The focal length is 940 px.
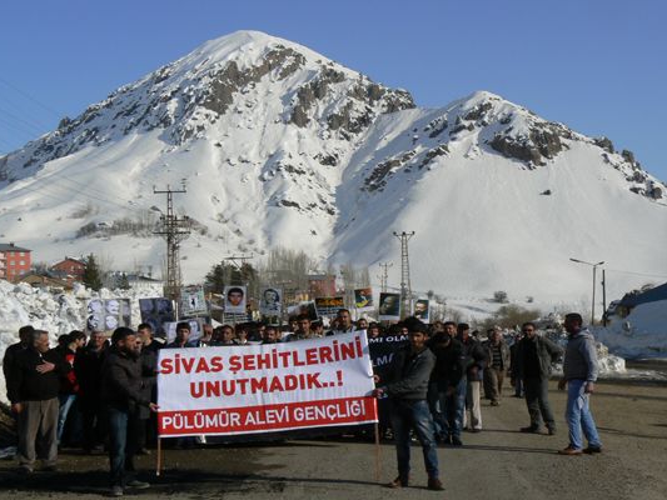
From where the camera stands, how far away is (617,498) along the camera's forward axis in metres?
9.12

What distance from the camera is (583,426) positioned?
11.8 m

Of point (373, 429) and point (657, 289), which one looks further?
point (657, 289)

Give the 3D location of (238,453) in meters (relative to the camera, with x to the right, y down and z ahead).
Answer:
(-1.21, 2.59, 11.93)

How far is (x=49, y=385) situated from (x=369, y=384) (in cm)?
366

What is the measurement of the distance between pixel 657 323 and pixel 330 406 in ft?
174

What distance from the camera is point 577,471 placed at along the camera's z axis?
10.5 meters

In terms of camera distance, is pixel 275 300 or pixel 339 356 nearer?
pixel 339 356

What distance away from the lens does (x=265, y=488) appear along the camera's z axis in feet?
31.3

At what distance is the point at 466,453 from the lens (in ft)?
38.9

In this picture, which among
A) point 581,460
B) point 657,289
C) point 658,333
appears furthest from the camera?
point 657,289

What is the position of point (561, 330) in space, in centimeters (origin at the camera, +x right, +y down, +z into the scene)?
(1695, 601, 7001)

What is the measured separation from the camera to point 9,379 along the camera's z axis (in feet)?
34.7

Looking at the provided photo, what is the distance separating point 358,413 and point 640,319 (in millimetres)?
55456

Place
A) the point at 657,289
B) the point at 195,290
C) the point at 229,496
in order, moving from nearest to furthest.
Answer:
1. the point at 229,496
2. the point at 195,290
3. the point at 657,289

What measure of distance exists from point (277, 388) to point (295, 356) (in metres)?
0.41

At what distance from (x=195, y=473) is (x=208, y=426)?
62 centimetres

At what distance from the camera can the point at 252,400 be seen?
34.3 feet

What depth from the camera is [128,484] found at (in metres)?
9.70

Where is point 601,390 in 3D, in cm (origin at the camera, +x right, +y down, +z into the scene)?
(665, 350, 2337)

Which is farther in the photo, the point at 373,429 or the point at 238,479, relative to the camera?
the point at 373,429

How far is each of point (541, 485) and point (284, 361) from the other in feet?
10.0

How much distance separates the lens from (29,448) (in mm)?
10493
